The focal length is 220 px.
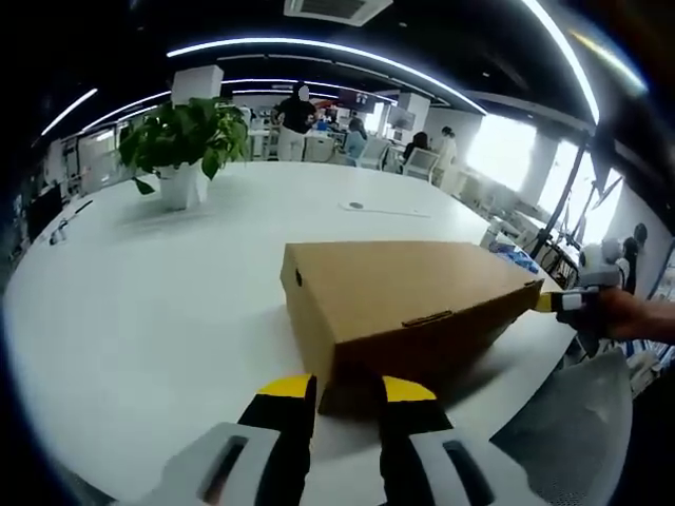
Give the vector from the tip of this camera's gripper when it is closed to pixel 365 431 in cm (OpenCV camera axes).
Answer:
(2.0, 9.9, 4.8)

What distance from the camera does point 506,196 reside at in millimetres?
2519

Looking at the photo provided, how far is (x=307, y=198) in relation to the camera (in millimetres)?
582

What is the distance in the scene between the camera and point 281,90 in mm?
4314

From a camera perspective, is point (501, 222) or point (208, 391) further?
point (501, 222)

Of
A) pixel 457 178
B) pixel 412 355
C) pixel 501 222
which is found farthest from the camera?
pixel 457 178

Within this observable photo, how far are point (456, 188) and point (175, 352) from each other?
4.470m

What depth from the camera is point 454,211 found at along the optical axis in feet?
2.659

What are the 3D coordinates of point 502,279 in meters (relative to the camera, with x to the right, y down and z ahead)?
(0.159, 0.006, 0.187)

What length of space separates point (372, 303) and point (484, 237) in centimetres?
50.6

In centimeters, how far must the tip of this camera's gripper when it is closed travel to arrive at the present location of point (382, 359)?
2.3

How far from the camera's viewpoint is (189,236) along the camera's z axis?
35.5cm

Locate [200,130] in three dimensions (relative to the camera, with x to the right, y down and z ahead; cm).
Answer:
(-31.4, -30.9, 32.3)

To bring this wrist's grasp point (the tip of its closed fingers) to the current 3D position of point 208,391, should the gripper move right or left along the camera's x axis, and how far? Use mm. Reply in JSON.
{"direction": "left", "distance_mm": 136}

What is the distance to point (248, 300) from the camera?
0.272 meters

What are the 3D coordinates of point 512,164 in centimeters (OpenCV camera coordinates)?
(318.6, -211.2, 302.6)

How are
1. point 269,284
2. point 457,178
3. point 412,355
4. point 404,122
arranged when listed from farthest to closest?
point 457,178 → point 404,122 → point 269,284 → point 412,355

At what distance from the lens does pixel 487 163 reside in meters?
3.471

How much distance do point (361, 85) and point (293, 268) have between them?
270.58 inches

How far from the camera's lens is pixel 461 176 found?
3.567 meters

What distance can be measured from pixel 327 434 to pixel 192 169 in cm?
56.7

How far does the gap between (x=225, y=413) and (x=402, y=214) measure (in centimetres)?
62.4

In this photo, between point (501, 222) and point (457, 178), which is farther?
point (457, 178)

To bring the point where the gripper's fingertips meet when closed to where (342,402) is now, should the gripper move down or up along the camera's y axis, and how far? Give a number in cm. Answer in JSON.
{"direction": "down", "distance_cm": 7.6}

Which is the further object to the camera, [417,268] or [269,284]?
[269,284]

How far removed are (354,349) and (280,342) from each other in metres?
0.158

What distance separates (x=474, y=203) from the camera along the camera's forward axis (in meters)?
3.500
